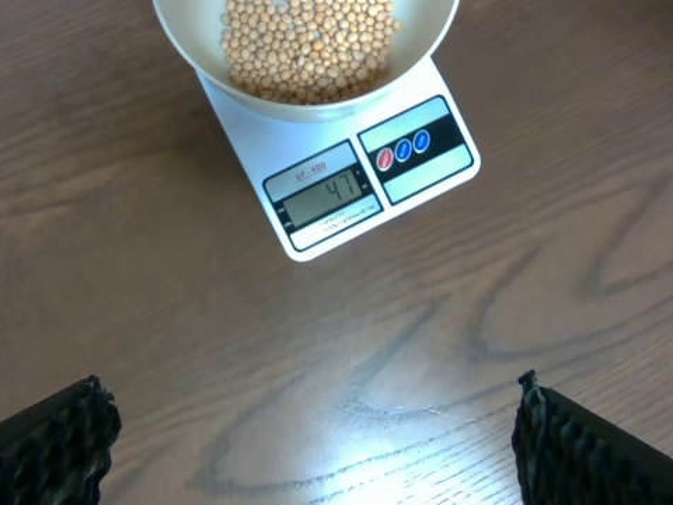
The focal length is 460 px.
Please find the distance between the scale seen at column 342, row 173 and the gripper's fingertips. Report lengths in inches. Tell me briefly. 9.3 inches from the fingertips.
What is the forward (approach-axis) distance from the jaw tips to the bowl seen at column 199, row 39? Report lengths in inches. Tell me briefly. 9.2 inches ahead.
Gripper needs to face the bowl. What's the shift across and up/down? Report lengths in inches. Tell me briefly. Approximately 2.9 inches to the left and 2.6 inches up.
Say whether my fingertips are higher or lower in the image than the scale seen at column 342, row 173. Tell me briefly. In the image, the fingertips appear lower than the scale seen at column 342, row 173.
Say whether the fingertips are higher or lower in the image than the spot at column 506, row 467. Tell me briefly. The fingertips are higher in the image.
